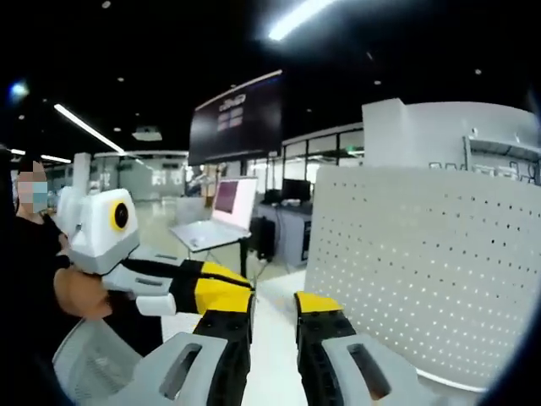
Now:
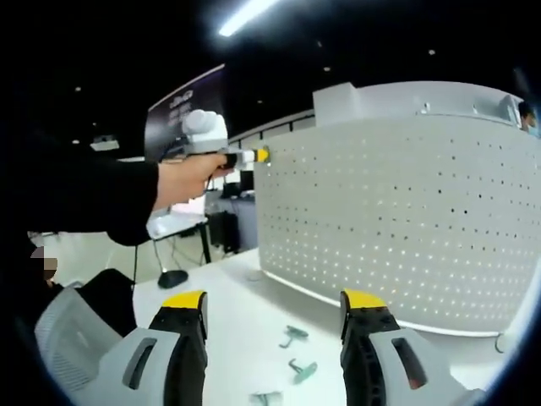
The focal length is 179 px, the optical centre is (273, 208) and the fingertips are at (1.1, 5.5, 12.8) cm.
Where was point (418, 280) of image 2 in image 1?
[450, 325]
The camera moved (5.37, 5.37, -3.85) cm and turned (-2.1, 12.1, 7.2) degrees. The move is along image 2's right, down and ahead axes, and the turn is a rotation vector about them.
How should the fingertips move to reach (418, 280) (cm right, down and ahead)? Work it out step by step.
Match in image 1: (450, 325)
Lens distortion: too large to triangulate
Depth ~ 20.8 cm
Right of the camera ~ 24.2 cm
Down from the camera ~ 12.0 cm
Offset = (right, down, depth) - fingertips = (24.2, 12.0, 20.8) - (1.1, 5.5, 12.8) = (23.1, 6.5, 8.0) cm
Would the fingertips close on that exact spot? no
